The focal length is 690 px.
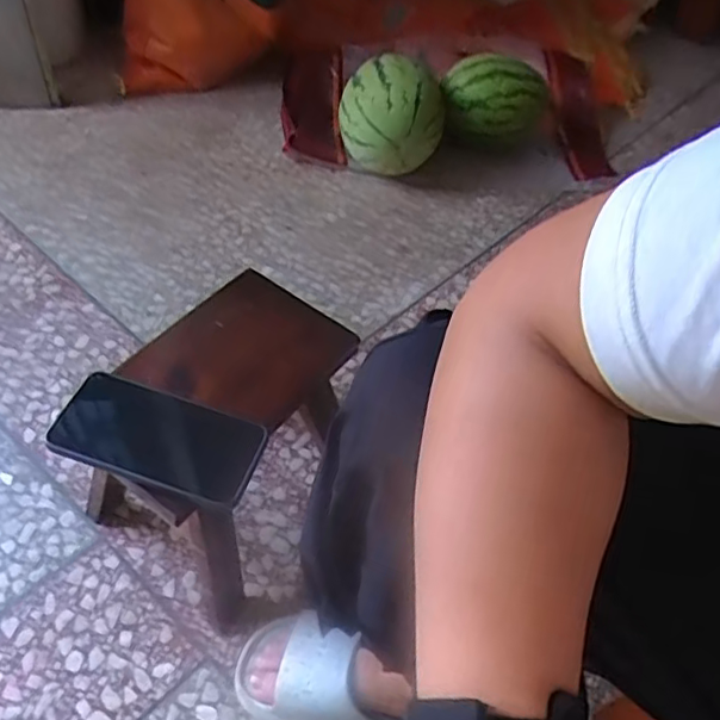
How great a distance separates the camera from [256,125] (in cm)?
124.1

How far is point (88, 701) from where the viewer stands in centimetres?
63.8

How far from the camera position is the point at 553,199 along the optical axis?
1.194 metres

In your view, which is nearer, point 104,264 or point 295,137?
point 104,264

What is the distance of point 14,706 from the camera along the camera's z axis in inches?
24.81

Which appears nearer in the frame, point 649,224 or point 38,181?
point 649,224

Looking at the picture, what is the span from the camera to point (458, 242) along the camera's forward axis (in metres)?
1.077

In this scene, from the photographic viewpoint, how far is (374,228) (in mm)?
1106

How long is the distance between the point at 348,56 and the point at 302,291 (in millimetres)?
550

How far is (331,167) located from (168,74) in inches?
15.07

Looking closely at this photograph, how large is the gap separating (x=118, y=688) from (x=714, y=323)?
63.5cm

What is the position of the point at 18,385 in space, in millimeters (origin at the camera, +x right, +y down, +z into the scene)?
(-420, 32, 852)

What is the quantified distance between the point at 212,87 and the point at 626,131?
0.838m

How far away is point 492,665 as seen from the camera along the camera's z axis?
0.239 meters

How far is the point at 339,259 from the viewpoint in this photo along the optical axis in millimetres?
1041

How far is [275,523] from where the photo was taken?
0.766 meters

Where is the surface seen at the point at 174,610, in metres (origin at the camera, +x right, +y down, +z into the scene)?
(-0.187, 0.253, 0.698)

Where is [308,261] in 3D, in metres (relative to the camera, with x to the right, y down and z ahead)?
(-0.077, -0.147, 1.034)

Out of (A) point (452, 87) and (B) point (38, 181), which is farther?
(A) point (452, 87)

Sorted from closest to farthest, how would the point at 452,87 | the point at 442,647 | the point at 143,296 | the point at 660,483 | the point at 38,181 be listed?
the point at 442,647 → the point at 660,483 → the point at 143,296 → the point at 38,181 → the point at 452,87

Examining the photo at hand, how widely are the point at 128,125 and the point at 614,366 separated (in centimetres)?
117.7

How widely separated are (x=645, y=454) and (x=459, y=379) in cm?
10.5

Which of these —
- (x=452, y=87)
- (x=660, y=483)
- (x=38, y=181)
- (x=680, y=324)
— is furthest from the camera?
(x=452, y=87)
